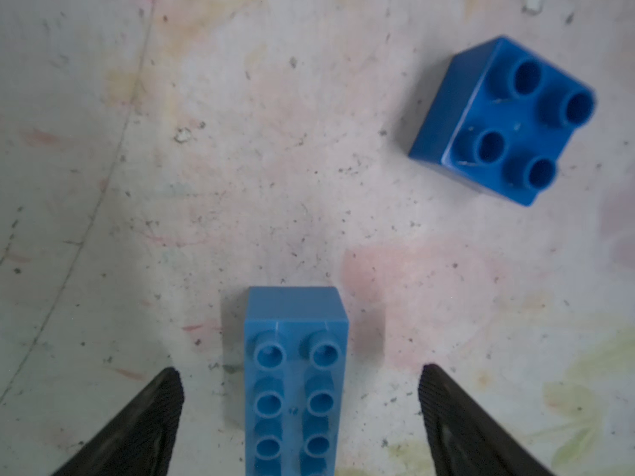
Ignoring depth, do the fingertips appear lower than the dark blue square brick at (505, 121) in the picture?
Yes.
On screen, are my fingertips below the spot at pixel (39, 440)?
No.
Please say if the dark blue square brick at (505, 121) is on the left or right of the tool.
The dark blue square brick at (505, 121)? right.
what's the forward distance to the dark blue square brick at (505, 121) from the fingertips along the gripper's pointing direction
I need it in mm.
Looks like 16 millimetres.
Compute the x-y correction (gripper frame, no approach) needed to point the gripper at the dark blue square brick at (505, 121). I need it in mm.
Move 53 millimetres to the right and 76 millimetres up.
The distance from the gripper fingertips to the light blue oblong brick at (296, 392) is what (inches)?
Something like 0.2 inches.
